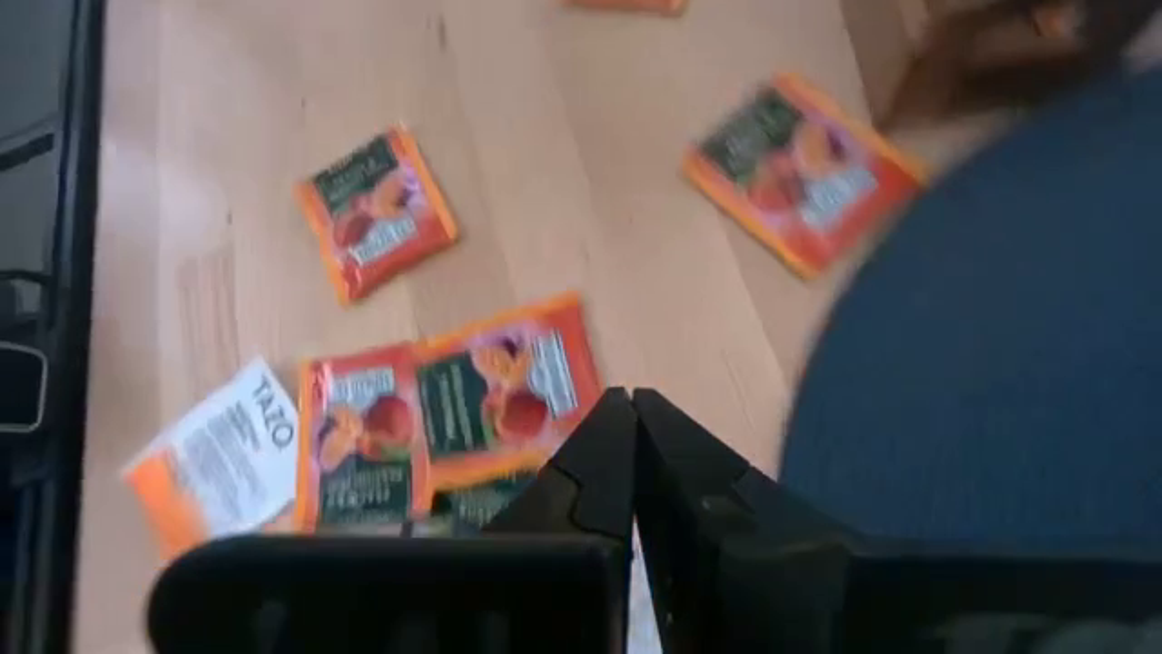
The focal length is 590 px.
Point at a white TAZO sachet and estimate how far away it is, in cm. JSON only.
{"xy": [211, 473], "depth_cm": 25.9}
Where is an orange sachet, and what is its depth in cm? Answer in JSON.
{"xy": [373, 202], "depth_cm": 28.7}
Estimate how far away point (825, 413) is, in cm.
21.2
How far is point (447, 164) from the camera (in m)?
0.290
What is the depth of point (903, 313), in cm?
21.5
